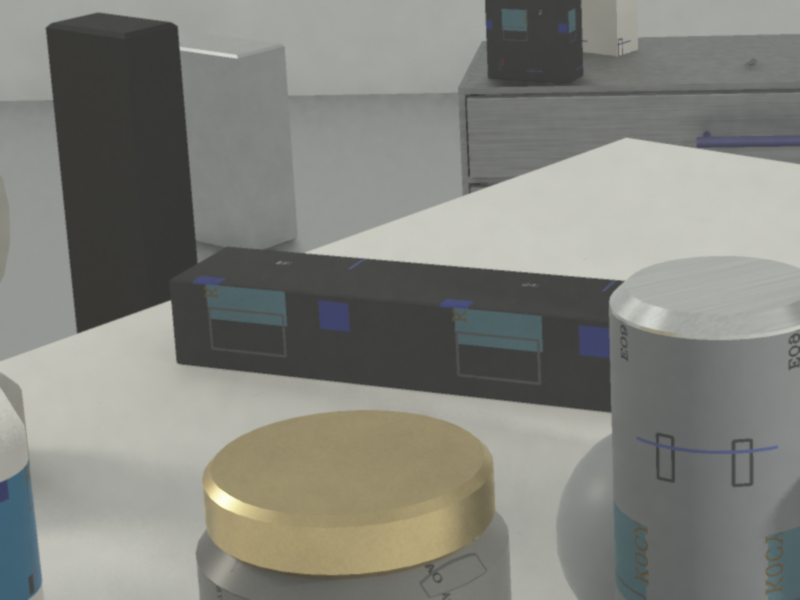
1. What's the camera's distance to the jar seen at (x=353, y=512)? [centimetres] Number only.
47.0
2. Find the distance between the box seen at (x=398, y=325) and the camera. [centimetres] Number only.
84.2
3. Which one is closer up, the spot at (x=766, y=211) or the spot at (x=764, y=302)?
spot at (x=764, y=302)
